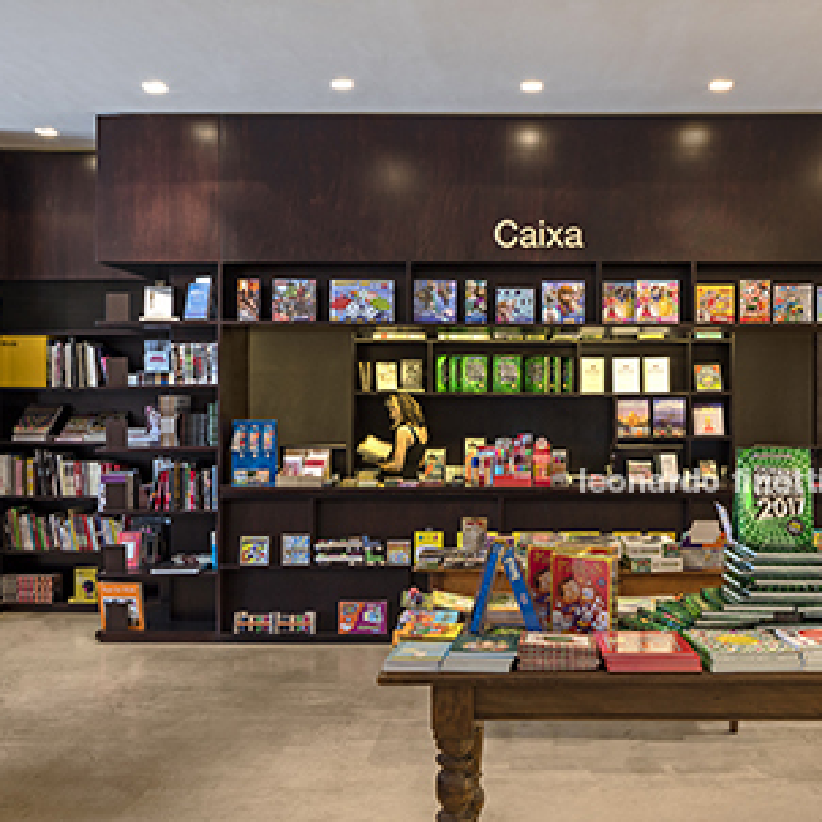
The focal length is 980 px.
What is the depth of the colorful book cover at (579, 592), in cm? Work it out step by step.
Opposite edges: (583, 551), (583, 633)
Real span ≈ 25.9 cm
Span in pixels = 633 - 551 = 82 px
Depth = focal length · real span / span in pixels = 980 · 25.9 / 82 = 309.5 cm
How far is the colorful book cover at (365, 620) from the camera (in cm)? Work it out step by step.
Opposite edges: (337, 617), (387, 617)
Real span ≈ 34.8 cm
Span in pixels = 387 - 337 = 50 px
Depth = focal length · real span / span in pixels = 980 · 34.8 / 50 = 682.1 cm
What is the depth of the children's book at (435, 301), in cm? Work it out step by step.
Opposite edges: (412, 301), (458, 301)
Real span ≈ 31.5 cm
Span in pixels = 458 - 412 = 46 px
Depth = focal length · real span / span in pixels = 980 · 31.5 / 46 = 671.1 cm
